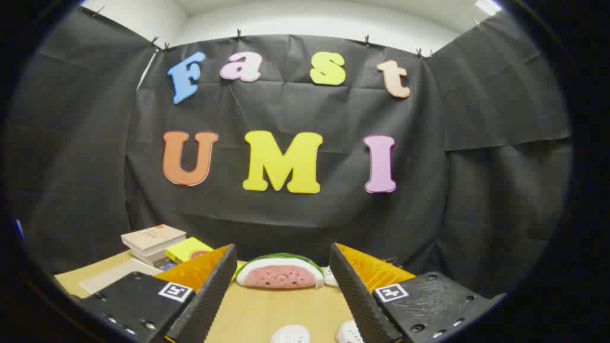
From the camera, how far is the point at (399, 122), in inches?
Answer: The camera is 35.8 inches from the point at (399, 122).
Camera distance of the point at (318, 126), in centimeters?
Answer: That's 91.2 centimeters.
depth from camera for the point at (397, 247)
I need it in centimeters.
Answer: Looks like 88.1 centimeters.
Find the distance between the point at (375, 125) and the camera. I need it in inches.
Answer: The point at (375, 125) sits about 36.3 inches away.
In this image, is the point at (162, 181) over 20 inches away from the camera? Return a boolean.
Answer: True
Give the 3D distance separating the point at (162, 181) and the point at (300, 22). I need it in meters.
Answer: 1.454 meters
